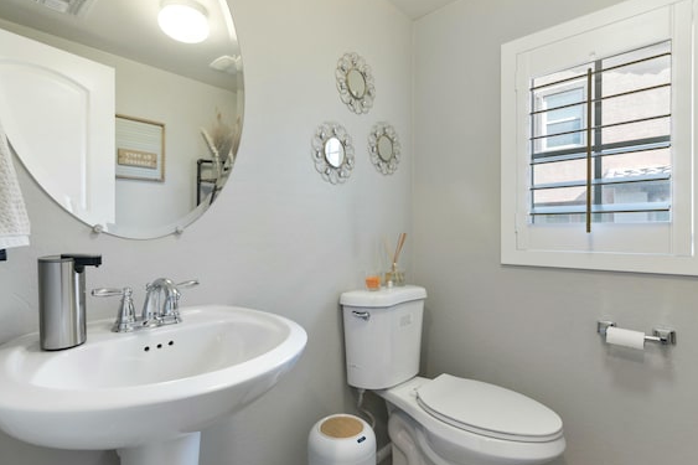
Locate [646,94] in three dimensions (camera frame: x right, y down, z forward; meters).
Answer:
(1.07, -0.49, 1.32)

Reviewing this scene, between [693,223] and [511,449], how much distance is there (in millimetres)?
970

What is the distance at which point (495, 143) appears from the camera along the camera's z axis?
1660mm

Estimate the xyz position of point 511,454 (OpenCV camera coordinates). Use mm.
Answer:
(488, 671, 1067)

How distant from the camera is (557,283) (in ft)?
4.91

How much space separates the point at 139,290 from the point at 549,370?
1.58m

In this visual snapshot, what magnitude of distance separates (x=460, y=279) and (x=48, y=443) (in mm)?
1613

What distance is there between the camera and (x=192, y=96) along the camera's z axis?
1.09 m

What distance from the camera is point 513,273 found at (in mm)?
1606

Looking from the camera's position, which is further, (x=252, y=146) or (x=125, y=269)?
(x=252, y=146)

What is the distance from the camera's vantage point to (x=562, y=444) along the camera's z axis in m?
1.12

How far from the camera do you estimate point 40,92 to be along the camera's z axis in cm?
81

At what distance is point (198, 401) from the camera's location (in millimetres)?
532

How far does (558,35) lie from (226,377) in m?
1.77

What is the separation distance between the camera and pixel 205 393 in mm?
533

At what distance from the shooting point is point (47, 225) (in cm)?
81

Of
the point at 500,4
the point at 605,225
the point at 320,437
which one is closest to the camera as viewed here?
the point at 320,437

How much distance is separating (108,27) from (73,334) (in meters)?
0.80

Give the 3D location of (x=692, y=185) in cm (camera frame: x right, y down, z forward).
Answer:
(115, -16, 123)

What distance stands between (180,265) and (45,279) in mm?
355

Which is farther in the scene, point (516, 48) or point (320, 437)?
point (516, 48)

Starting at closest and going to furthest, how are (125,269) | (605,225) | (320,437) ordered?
(125,269), (320,437), (605,225)

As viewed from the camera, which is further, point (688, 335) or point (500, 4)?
point (500, 4)
